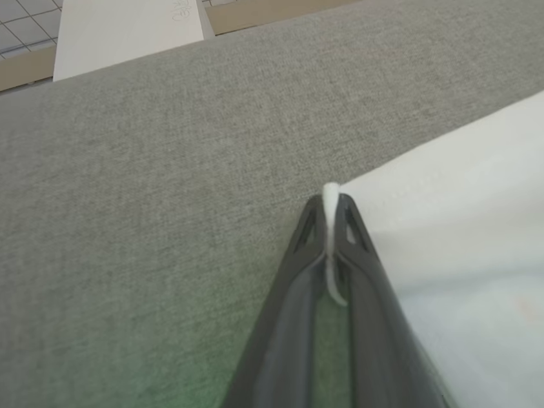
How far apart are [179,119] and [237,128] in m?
0.02

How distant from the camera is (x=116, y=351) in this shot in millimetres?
87

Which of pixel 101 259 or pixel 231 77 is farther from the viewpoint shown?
pixel 231 77

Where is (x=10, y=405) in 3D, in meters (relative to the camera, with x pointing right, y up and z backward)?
(-0.065, -0.050, -0.087)

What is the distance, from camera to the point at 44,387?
8.7 centimetres

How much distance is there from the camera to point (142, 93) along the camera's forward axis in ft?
0.41

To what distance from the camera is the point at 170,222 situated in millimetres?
98

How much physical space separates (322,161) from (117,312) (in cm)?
7.1

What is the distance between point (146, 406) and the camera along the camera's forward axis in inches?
3.16

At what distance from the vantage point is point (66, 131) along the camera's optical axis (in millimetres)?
122

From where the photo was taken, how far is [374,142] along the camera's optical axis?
97 millimetres

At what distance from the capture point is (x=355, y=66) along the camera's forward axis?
11.0cm

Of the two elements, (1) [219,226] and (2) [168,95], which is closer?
(1) [219,226]

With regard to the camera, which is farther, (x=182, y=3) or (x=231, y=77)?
(x=182, y=3)

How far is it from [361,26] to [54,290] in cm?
13.9

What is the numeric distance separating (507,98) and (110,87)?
14.9cm

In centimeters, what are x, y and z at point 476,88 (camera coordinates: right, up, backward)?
(7.3, 4.1, -9.9)

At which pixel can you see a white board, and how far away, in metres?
(126, 19), 0.482 metres
